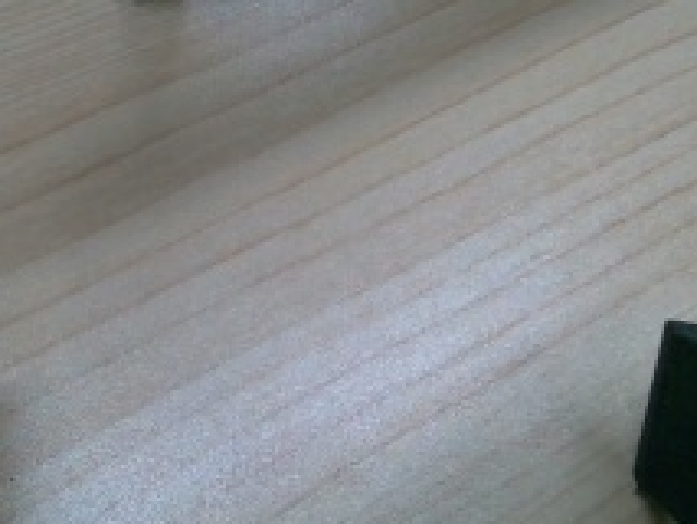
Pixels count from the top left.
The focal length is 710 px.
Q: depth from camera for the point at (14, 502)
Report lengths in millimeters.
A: Close to 44 millimeters.
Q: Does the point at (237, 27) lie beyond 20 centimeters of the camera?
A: No.
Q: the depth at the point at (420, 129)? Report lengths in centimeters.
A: It's 6.5 centimeters away.
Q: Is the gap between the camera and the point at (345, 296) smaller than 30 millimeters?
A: No.
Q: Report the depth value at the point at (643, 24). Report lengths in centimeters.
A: 7.5 centimeters, roughly.
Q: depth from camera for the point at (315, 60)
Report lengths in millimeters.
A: Looks like 68 millimeters.
